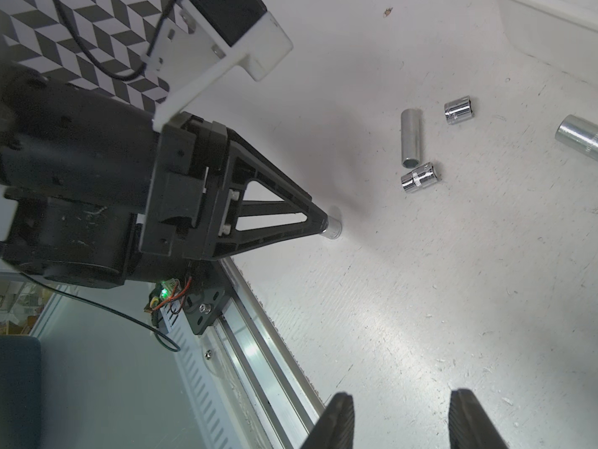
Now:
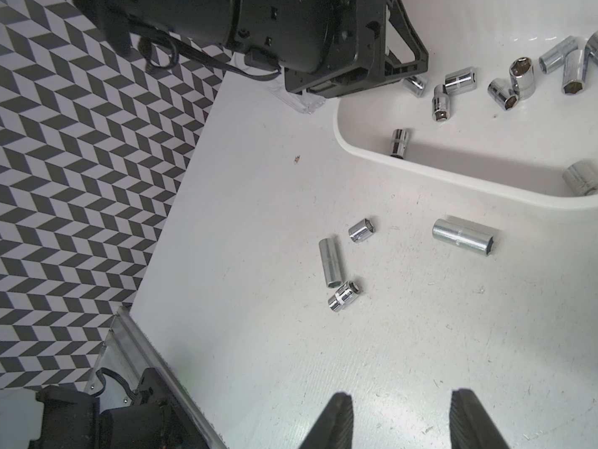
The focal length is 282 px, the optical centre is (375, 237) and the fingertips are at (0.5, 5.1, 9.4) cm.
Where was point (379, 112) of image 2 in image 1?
out of view
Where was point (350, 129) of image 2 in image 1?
out of view
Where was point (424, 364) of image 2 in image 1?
[498, 270]
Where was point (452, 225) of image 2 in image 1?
[587, 127]
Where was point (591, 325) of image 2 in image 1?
out of view
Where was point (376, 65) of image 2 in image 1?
out of view
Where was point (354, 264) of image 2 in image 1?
[438, 148]
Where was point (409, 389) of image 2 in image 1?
[474, 290]
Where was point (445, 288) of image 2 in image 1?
[548, 197]
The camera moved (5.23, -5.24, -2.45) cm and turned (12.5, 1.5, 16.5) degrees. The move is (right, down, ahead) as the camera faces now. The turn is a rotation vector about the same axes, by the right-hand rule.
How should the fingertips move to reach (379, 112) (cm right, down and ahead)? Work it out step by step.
Same point in image 1: out of view, so can't triangulate
Estimated depth ≈ 29.5 cm
Right of the camera ≈ 0.4 cm
Down from the camera ≈ -12.2 cm
Offset = (right, down, depth) − fingertips = (0.4, -12.2, 29.5) − (0.5, 5.1, 9.4) = (-0.1, -17.3, 20.1) cm
Between the fingers? no
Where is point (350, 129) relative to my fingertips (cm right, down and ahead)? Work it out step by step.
Same point in image 1: out of view, so can't triangulate
Estimated depth ≈ 26.4 cm
Right of the camera ≈ -2.4 cm
Down from the camera ≈ -9.5 cm
Offset = (right, down, depth) − fingertips = (-2.4, -9.5, 26.4) − (0.5, 5.1, 9.4) = (-2.9, -14.6, 17.0) cm
Between the fingers? no
